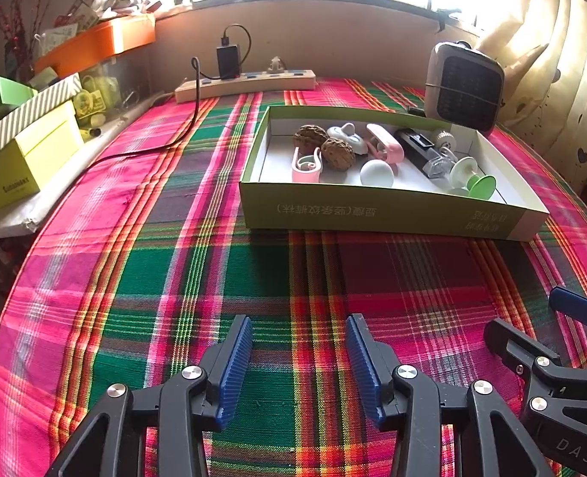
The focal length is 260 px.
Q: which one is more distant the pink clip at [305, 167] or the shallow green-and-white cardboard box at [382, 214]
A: pink clip
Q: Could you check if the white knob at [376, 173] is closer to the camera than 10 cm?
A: no
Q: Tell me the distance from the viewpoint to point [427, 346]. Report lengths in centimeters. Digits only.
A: 11.5
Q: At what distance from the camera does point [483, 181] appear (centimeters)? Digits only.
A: 16.7
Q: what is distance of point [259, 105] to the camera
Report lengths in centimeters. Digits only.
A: 35.0
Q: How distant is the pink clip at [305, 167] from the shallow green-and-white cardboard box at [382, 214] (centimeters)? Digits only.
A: 7.5
